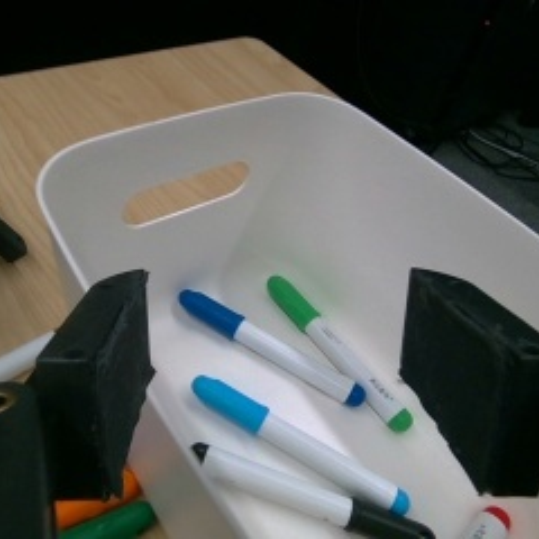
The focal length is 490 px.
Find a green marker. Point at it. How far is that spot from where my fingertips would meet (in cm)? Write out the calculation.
Where the fingertips would meet: at (273, 307), depth ≈ 11.2 cm
Green marker: at (297, 308), depth ≈ 33.9 cm
Ahead = object depth − fingertip depth = 33.9 − 11.2 = 22.7 cm
Right of the fingertips ≈ 3.5 cm
Down from the fingertips ≈ 1.8 cm
Total distance = √(ahead² + right² + down²) = √(22.7² + 3.5² + 1.8²) = 23.0 cm
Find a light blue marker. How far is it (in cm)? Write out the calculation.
Position in the image: (367, 486)
Opposite edges: (194, 382), (408, 510)
Apparent size = √((408 − 194)² + (510 − 382)²) = 249 px
True size ≈ 13.8 cm
Depth = focal length × true size / apparent size = 490 × 13.8 / 249 = 27.2 cm
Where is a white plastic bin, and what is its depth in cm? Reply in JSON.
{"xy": [349, 212], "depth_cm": 29.7}
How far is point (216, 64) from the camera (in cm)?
60.3
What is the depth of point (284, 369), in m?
0.320
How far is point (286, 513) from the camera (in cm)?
26.3
